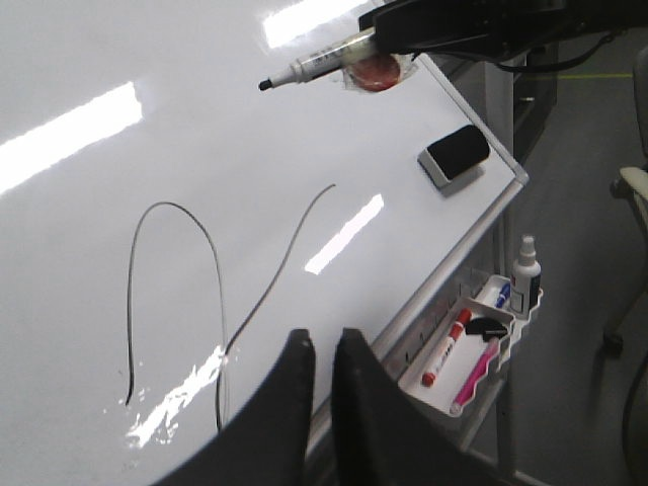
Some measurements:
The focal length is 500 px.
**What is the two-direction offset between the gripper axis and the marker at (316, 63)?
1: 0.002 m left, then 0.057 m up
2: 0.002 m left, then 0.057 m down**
1

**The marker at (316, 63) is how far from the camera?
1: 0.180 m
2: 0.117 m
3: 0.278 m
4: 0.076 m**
3

